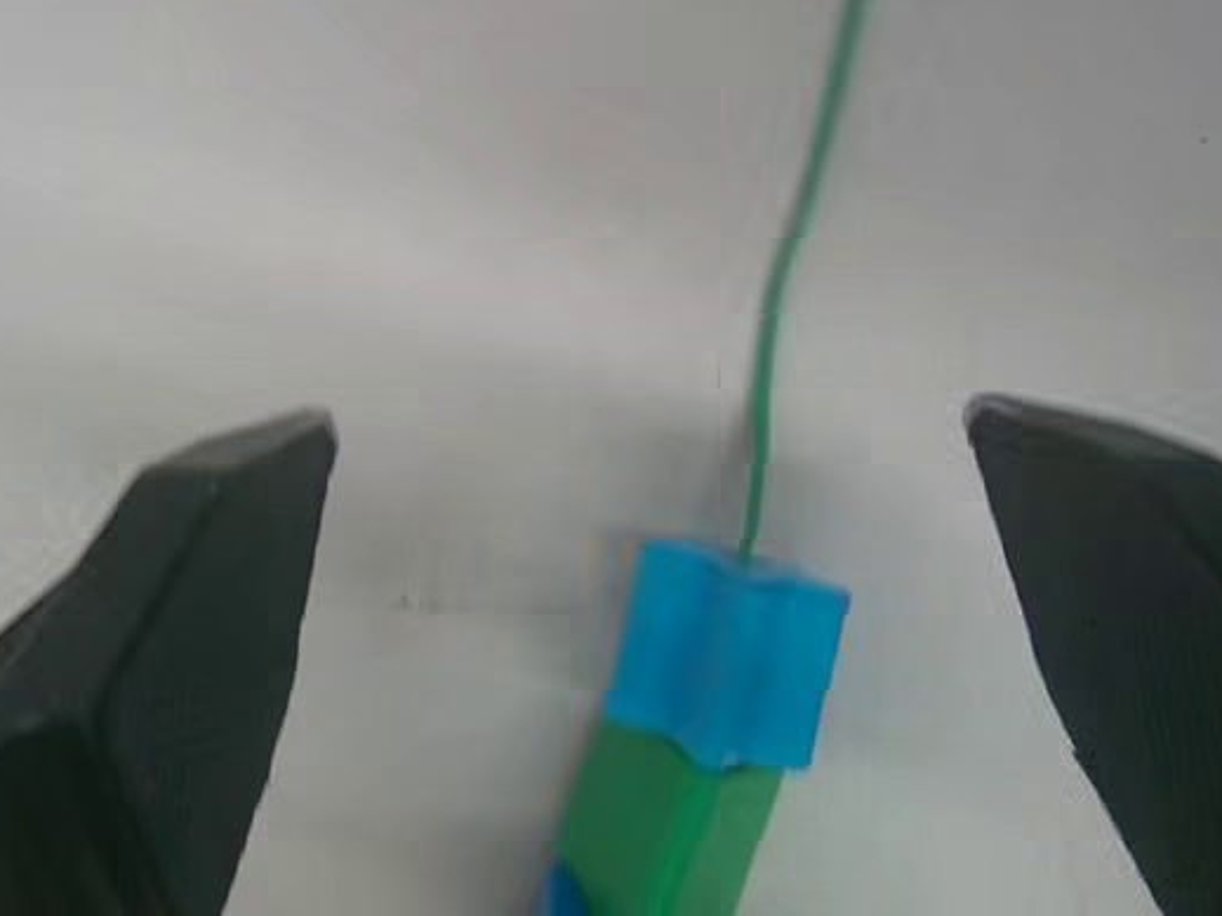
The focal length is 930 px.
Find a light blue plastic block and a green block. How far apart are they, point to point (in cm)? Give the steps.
Light blue plastic block: at (728, 644), depth ≈ 13.2 cm
Green block: at (660, 834), depth ≈ 13.4 cm
Difference in the image plane ≈ 3.0 cm
Depth difference = 13.4 - 13.2 = 0.2 cm
Total distance = sqrt(difference in the image plane^2 + depth difference^2) = sqrt(3.0^2 + 0.2^2) = 3.0 cm
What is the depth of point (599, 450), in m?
0.168
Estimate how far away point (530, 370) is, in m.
0.171
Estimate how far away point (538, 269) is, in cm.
17.2
